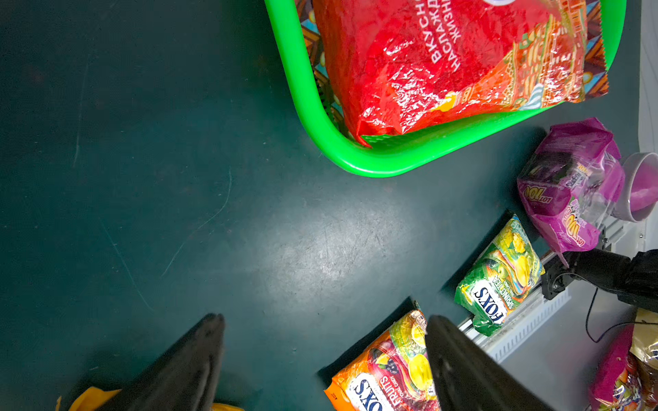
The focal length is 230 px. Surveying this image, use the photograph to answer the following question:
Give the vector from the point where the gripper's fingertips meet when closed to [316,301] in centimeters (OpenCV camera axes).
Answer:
(-1.2, 6.3, 17.7)

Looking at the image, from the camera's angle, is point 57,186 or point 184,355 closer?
point 184,355

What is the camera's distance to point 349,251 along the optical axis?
0.912ft

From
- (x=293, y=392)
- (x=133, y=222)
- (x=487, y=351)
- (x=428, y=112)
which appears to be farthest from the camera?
(x=487, y=351)

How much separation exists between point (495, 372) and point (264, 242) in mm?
208

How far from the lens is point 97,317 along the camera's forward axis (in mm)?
198

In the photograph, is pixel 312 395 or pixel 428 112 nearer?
pixel 428 112

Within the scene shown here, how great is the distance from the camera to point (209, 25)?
19.5 cm

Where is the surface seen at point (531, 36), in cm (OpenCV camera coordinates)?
(16.1, -11.9, 17.9)

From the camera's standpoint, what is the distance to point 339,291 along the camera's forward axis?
0.924 feet

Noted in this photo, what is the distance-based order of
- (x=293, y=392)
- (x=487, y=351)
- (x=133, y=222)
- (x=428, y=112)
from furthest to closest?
(x=487, y=351) > (x=293, y=392) > (x=133, y=222) > (x=428, y=112)

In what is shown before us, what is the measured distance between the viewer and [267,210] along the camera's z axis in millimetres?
236

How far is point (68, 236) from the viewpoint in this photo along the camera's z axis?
183mm

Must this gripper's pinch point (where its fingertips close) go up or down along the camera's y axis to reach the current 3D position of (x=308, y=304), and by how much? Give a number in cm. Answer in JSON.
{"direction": "down", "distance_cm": 6.4}

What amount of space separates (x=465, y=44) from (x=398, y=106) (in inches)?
2.62

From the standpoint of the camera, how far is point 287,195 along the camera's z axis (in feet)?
0.791

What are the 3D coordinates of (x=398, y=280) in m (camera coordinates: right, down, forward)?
(0.099, 0.103, 0.313)

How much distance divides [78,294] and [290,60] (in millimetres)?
245

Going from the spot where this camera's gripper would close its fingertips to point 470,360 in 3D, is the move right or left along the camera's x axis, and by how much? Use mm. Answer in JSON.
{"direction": "right", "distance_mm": 43}

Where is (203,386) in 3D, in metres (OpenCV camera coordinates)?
(-0.044, 0.063, 0.082)

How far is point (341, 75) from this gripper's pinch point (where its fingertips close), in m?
0.144

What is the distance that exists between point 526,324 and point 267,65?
60.1 centimetres

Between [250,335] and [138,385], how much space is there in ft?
0.680

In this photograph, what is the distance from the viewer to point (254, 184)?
0.227 m

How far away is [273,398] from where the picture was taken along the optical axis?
0.272 meters

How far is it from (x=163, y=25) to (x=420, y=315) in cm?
39.8

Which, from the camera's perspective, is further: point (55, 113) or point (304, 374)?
point (304, 374)
